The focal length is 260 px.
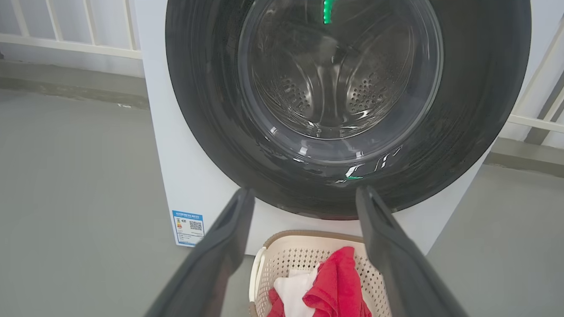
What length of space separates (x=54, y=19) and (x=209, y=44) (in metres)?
1.26

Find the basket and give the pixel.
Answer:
(262, 269)

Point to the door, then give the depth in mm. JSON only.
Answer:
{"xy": [474, 73], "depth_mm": 341}

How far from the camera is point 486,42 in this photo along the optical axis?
31.8 cm

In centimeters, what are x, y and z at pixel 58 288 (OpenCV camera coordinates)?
(-49.6, 28.9, 58.4)

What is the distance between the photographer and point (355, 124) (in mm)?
477

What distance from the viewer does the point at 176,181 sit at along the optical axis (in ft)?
1.89

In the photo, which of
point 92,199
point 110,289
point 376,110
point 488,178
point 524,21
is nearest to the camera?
point 524,21

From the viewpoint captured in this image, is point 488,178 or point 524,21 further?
point 488,178

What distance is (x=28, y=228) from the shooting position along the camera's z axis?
718 mm

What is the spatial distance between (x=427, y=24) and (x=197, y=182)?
1.653ft

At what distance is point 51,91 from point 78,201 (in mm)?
857

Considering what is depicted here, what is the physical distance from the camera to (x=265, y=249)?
53.0 centimetres

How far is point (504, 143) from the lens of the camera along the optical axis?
1.37 m

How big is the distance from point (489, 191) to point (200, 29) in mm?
1300

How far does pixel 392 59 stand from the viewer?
1.302 feet

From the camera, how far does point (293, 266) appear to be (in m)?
0.61

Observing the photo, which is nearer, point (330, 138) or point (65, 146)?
point (330, 138)

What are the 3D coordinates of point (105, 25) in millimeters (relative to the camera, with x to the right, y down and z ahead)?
(-770, -584, 1195)
